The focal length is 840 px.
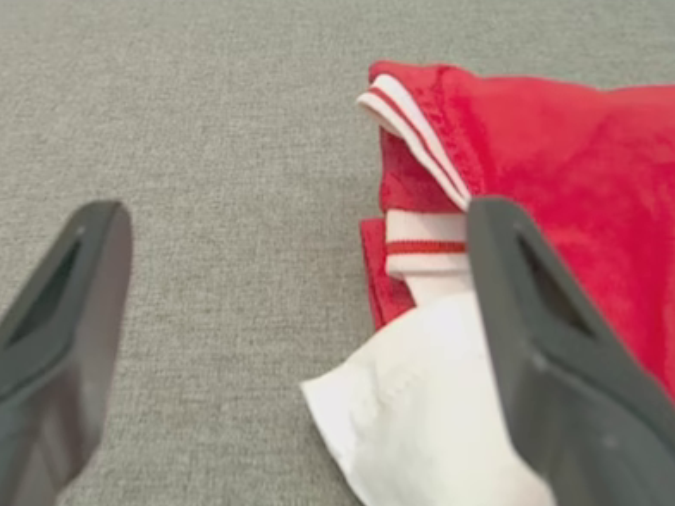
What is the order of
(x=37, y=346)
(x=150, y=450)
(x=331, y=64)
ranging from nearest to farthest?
(x=37, y=346)
(x=150, y=450)
(x=331, y=64)

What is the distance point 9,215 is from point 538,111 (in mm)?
168

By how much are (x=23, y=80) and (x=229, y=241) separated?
0.494ft

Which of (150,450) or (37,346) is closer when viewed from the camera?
(37,346)

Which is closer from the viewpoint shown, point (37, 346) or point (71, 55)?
point (37, 346)

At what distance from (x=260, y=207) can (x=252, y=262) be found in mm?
24

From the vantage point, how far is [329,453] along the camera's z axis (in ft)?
0.645

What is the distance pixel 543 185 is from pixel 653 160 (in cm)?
2.6

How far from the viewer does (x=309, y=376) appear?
212mm

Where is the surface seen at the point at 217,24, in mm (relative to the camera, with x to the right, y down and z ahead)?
(-54, -103, 370)

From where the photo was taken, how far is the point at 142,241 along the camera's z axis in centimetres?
25.2

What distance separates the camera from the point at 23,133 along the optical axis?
1.003ft

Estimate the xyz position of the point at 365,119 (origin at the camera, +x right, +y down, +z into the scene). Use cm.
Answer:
(1.0, -4.7, 29.2)

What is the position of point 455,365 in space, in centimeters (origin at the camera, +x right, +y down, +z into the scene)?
(2.4, 2.3, 17.7)

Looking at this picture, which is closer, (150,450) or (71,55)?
(150,450)

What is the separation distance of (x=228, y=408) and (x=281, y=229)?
6.4 centimetres

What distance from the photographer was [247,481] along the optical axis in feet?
0.633

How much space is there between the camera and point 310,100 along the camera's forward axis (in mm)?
306

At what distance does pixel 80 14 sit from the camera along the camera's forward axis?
39.7 cm

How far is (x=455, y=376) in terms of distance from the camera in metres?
0.175

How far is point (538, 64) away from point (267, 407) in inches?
6.94

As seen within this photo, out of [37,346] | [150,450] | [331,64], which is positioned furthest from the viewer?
[331,64]

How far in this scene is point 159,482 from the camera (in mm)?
194
